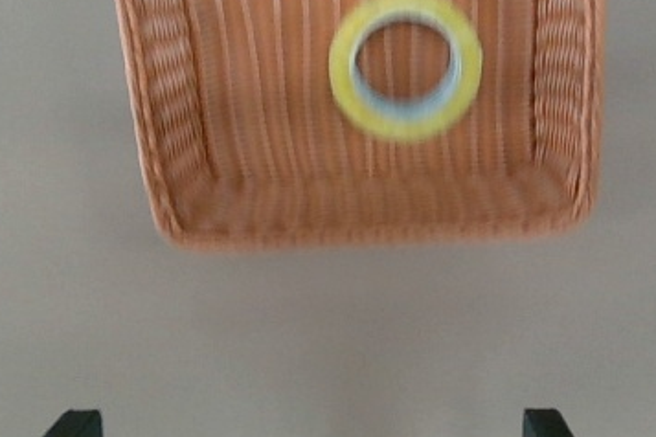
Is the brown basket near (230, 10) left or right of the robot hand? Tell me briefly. Horizontally, the brown basket near (230, 10) is offset from the gripper to the left.
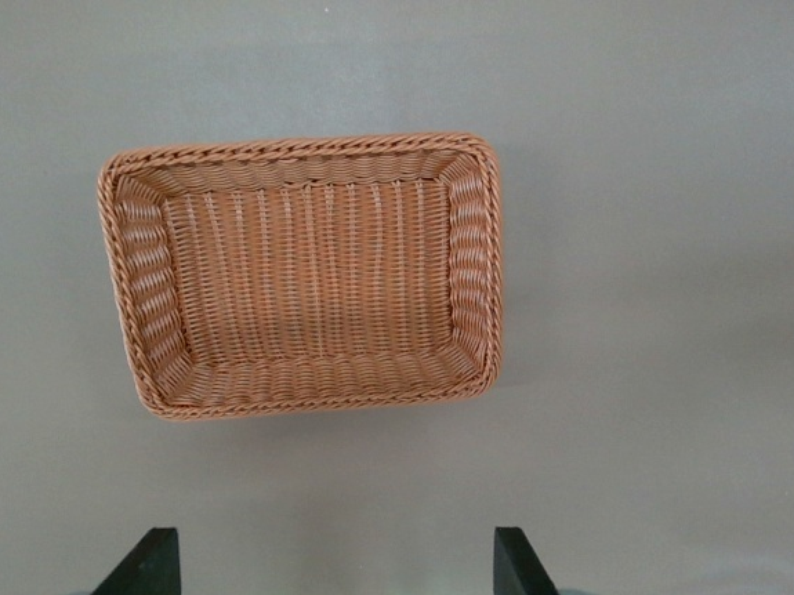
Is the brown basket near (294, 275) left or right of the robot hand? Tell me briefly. Horizontally, the brown basket near (294, 275) is offset from the gripper to the left.
